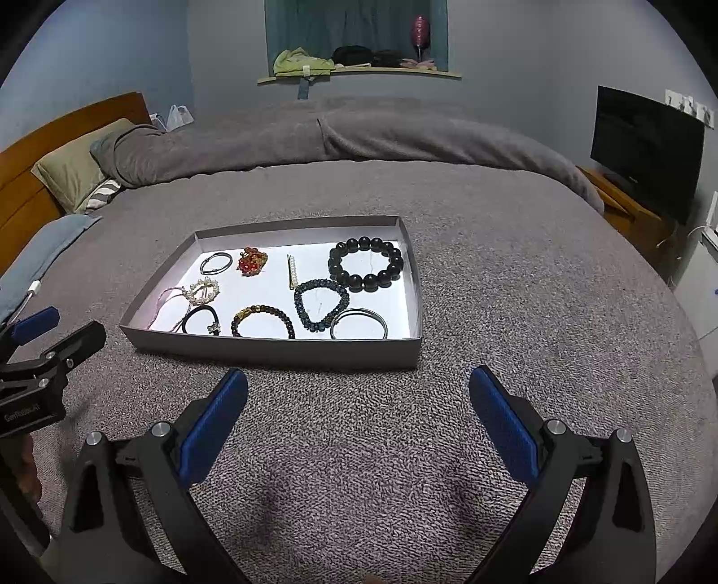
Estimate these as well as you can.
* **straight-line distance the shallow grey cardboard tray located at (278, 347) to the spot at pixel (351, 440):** 8.3 cm.
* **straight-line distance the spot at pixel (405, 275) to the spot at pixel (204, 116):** 259.3 cm.
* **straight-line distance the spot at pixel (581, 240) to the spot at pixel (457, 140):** 41.4 cm.
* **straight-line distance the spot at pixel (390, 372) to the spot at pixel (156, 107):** 232.1 cm.
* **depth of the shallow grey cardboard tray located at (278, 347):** 19.3 cm.
